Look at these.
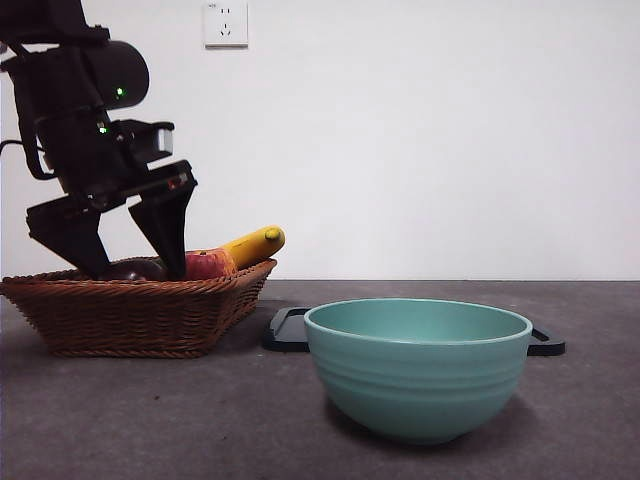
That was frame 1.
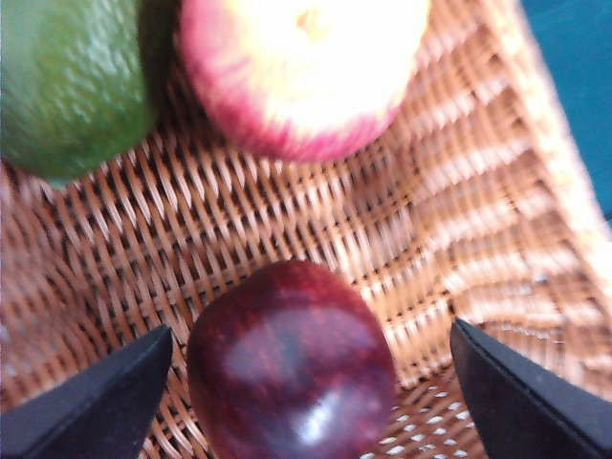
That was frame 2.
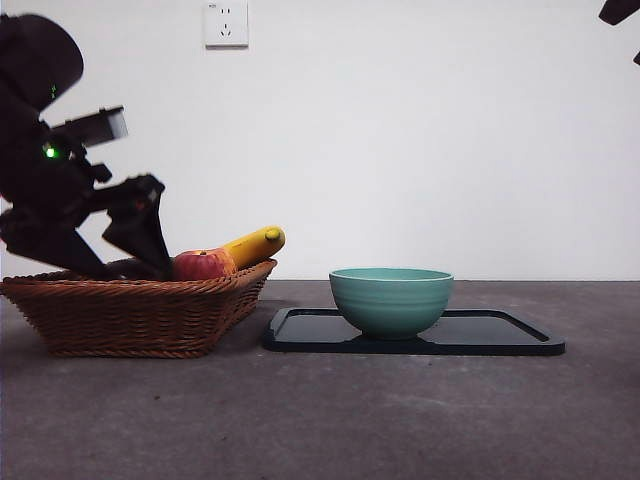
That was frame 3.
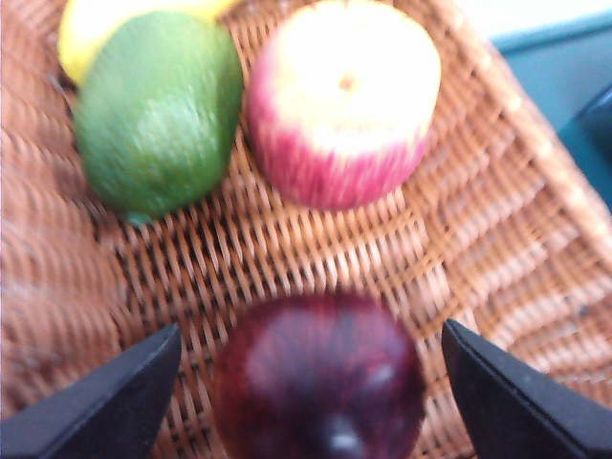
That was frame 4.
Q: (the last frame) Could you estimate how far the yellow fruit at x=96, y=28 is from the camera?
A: The estimated depth of the yellow fruit at x=96, y=28 from the camera is 172 mm.
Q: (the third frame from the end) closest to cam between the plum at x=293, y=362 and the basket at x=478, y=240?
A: Measured from the camera, the closer of the plum at x=293, y=362 and the basket at x=478, y=240 is the plum.
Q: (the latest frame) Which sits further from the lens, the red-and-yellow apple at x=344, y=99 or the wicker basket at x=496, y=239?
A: Given the wicker basket at x=496, y=239 and the red-and-yellow apple at x=344, y=99, the farther one from the lens is the wicker basket.
